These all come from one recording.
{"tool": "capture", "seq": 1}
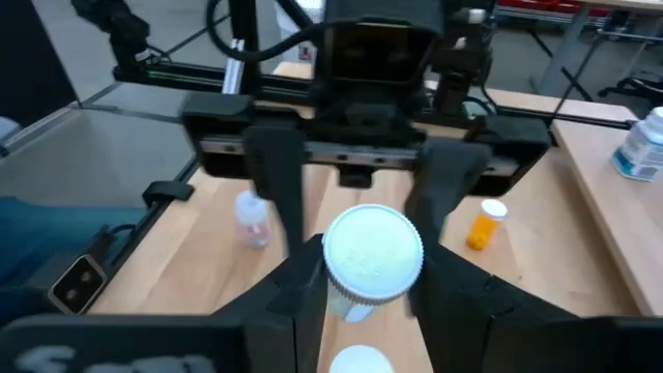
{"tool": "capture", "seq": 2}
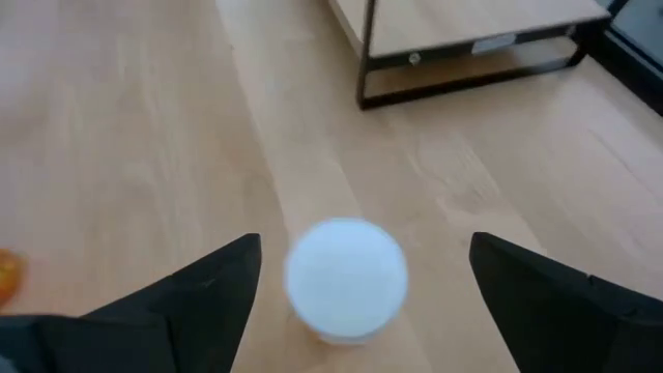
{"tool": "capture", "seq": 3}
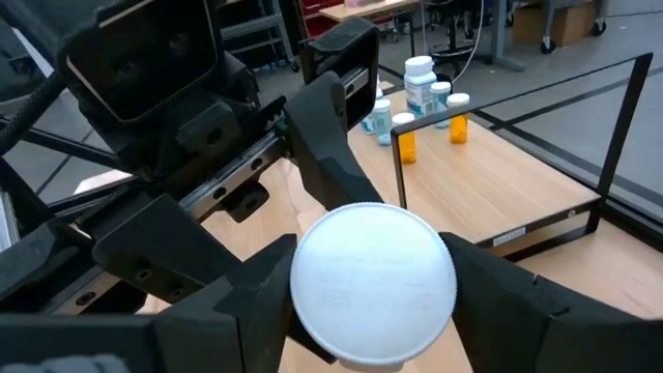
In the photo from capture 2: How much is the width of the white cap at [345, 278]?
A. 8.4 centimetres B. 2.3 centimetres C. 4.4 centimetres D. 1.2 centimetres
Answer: C
